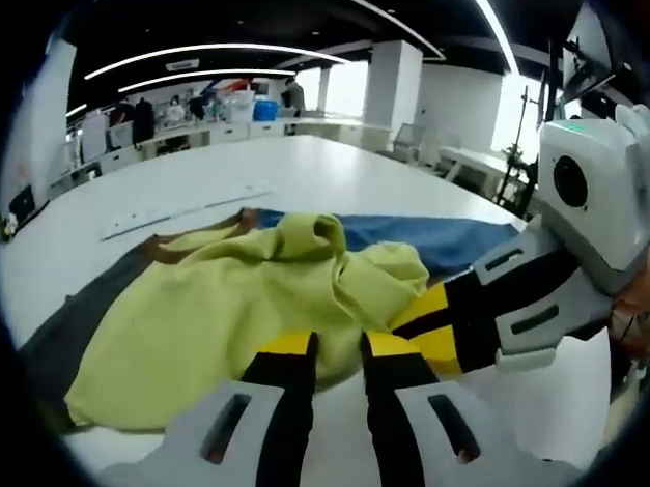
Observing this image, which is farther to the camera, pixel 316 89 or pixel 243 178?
pixel 316 89

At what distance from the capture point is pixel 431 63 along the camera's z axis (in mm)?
3065

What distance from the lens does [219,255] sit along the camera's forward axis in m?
0.164

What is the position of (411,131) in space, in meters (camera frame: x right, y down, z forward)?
(1.246, -1.654, 2.751)

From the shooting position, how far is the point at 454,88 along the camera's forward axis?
299.5cm

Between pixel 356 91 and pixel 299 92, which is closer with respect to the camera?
pixel 299 92

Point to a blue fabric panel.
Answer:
(430,238)

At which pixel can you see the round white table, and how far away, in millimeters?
(305,171), 438 millimeters

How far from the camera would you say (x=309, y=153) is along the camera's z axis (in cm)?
58.2

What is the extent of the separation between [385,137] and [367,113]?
0.969 metres

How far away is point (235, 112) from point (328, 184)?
207.5 centimetres

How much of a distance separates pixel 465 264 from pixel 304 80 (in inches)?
275.17

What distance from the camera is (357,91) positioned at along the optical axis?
4188 millimetres

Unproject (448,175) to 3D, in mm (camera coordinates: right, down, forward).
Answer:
(1146, -635, 1755)

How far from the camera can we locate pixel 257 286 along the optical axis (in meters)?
0.141

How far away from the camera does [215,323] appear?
0.357ft

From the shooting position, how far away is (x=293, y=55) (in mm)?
4289

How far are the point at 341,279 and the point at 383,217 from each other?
0.169m

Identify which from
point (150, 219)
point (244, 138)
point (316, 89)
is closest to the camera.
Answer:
point (150, 219)
